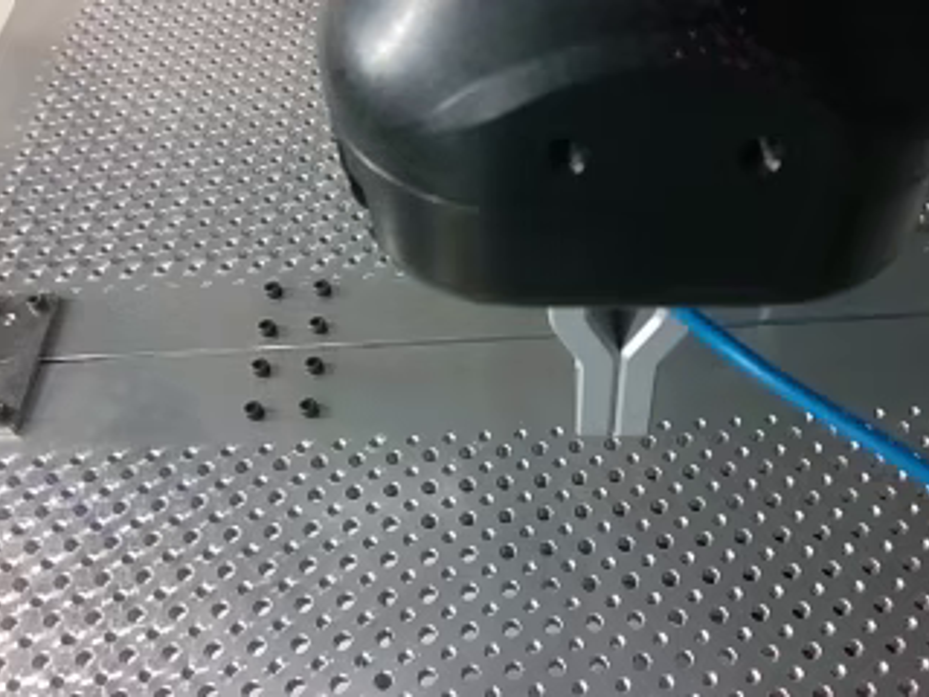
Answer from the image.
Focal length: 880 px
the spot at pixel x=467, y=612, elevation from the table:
0.0 inches.
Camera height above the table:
16.3 inches.
